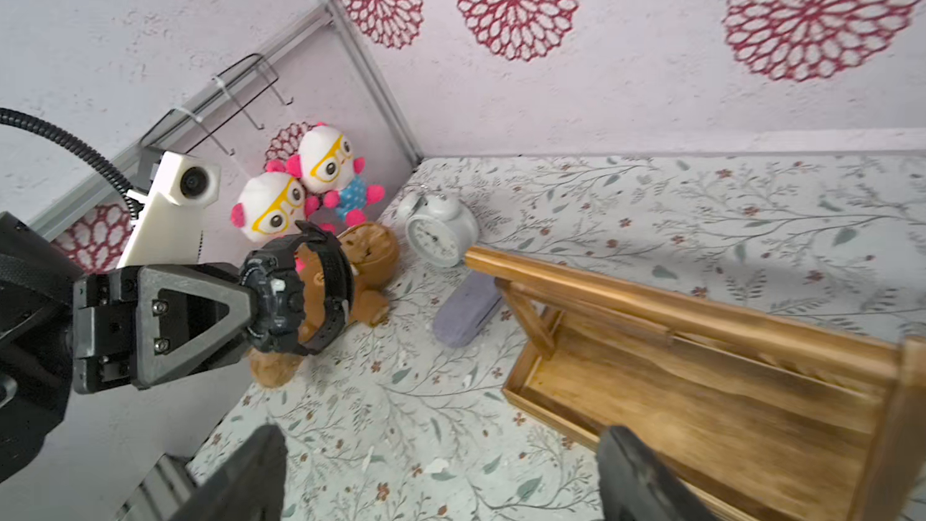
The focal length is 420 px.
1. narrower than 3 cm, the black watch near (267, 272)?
no
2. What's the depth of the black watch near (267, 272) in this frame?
about 24.6 cm
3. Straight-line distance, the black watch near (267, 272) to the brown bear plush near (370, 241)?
about 46.1 cm
